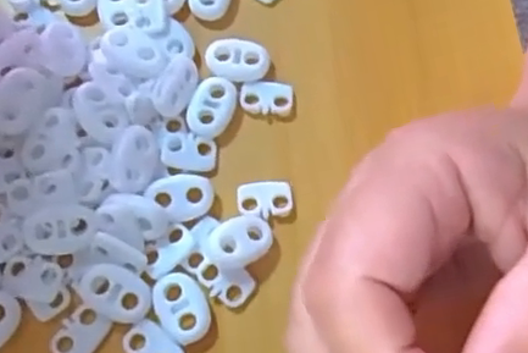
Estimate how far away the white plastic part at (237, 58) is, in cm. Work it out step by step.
Opposite edges: (204, 56), (271, 65)
Physical size ≈ 2.4 cm
Size in the image = √((271 - 204)² + (65 - 56)²) = 68 px
Focal length ≈ 740 px
Depth = focal length · physical size / size in the image = 740 · 2.4 / 68 = 26.1 cm
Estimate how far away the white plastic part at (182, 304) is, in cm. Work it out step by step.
Opposite edges: (165, 275), (199, 341)
Physical size ≈ 2.3 cm
Size in the image = √((199 - 165)² + (341 - 275)²) = 74 px
Depth = focal length · physical size / size in the image = 740 · 2.3 / 74 = 23.0 cm
